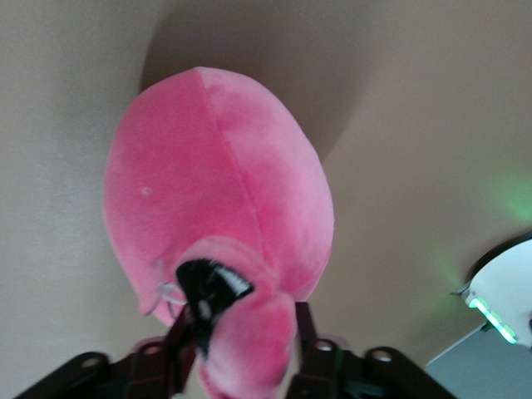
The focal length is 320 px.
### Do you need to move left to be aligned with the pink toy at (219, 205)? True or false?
True.

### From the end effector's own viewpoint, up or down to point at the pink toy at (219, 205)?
up

